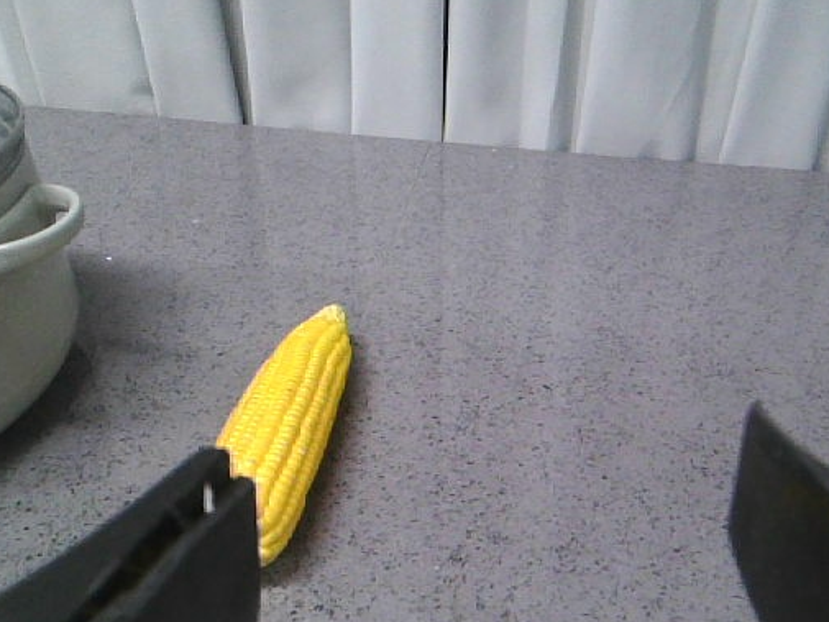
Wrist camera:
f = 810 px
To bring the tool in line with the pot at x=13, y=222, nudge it left.
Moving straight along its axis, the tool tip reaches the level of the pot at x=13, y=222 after 26 centimeters.
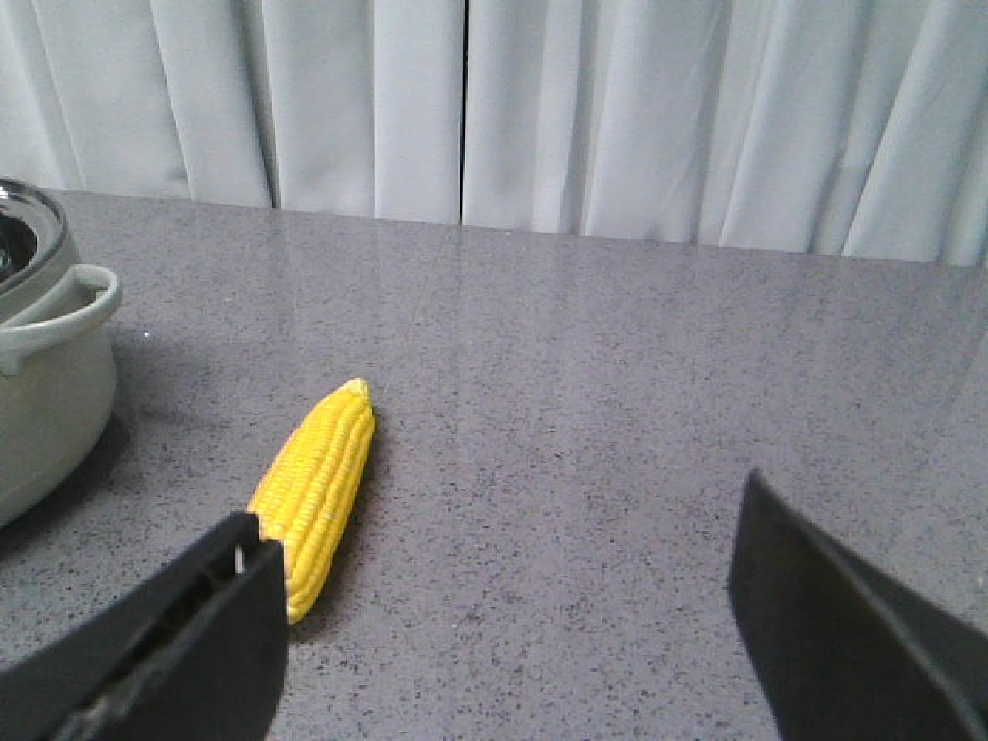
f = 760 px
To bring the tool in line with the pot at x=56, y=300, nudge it left.
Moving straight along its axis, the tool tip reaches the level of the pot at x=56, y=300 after 26 centimeters.
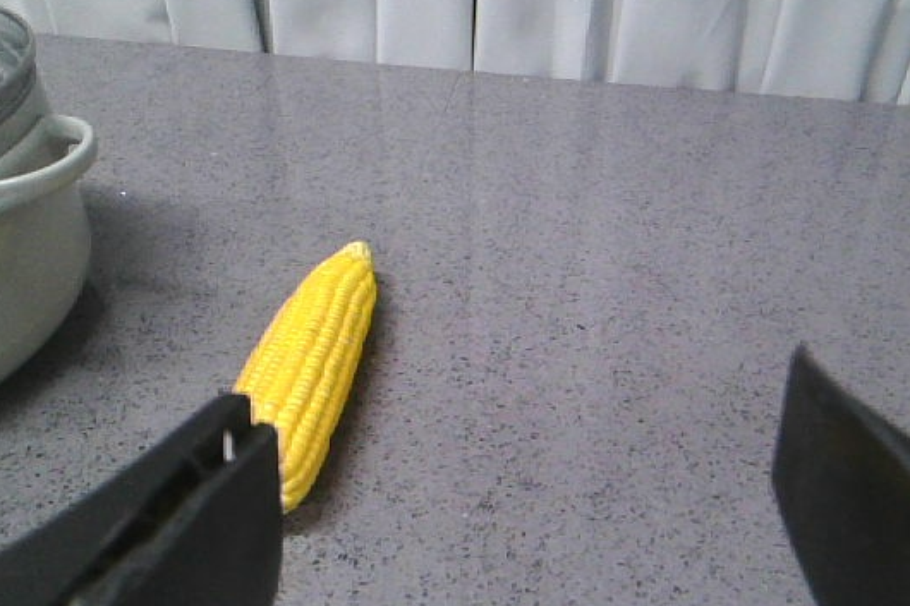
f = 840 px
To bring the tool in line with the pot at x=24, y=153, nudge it left.
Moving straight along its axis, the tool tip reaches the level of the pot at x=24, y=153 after 26 centimeters.
